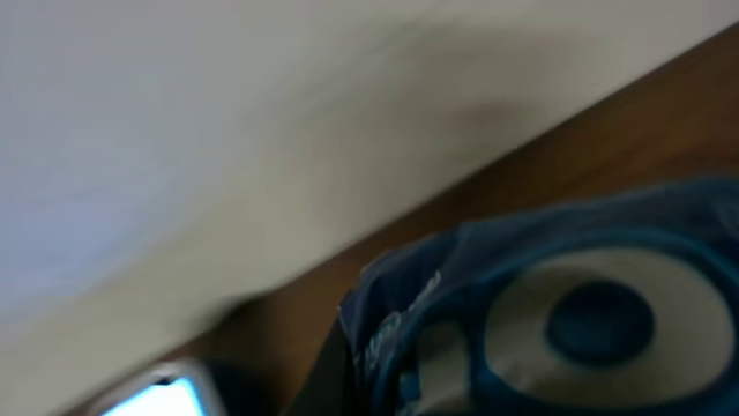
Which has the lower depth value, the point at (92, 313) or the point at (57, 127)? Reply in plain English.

The closer one is the point at (57, 127).

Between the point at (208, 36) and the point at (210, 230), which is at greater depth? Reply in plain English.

The point at (210, 230), it's more distant.

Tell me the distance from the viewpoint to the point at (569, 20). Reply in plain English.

Its depth is about 0.202 m.

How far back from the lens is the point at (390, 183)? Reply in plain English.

Approximately 0.263 m.

